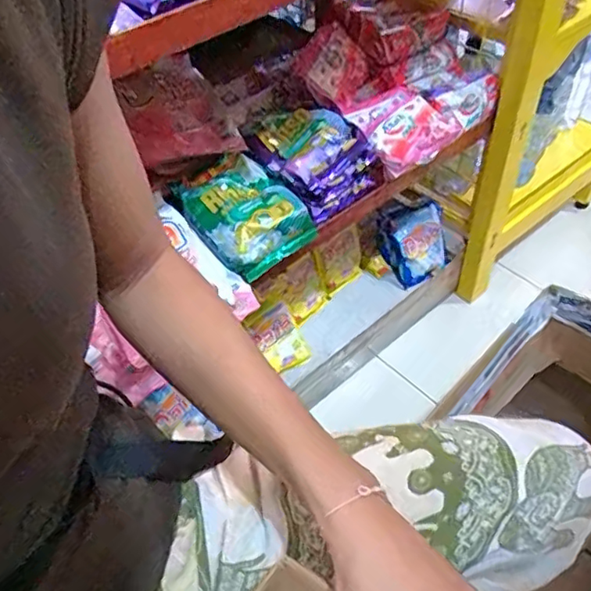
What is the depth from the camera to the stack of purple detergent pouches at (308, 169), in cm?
87.8
